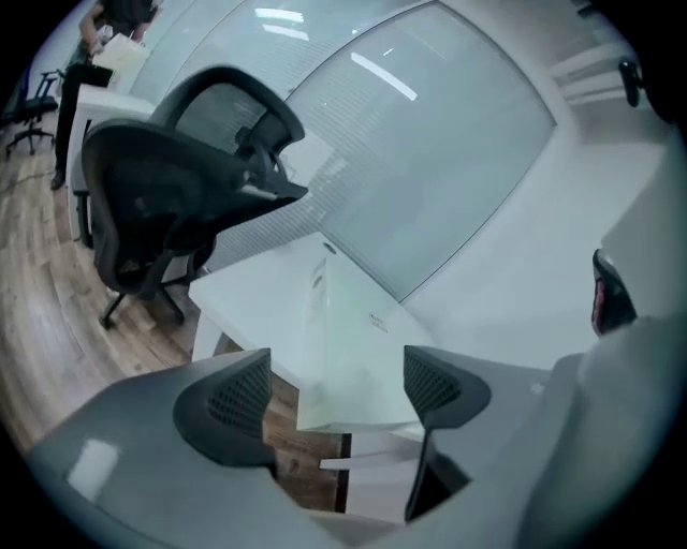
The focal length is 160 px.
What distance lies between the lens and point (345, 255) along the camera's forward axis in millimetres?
731

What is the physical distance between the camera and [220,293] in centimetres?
18.4

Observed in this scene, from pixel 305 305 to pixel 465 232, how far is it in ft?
2.614

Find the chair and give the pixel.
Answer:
(161, 204)

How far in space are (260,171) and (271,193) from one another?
0.154ft

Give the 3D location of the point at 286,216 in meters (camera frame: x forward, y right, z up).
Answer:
(0.713, -0.262, 0.261)

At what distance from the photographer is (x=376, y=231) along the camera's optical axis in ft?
2.332

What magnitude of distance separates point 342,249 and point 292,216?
0.285m

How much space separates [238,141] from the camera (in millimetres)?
222

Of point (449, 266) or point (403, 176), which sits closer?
point (403, 176)

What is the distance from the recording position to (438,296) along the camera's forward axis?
77.8 centimetres

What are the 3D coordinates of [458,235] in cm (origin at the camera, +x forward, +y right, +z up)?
(66.6, 56.2, 17.3)

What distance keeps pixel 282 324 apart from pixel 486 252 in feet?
3.125

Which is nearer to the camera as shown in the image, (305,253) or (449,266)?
(305,253)

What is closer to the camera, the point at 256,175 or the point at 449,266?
the point at 256,175

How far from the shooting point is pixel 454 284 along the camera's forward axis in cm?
74.5

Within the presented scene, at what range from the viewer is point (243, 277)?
0.234 m

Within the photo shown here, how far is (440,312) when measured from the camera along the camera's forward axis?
815 mm
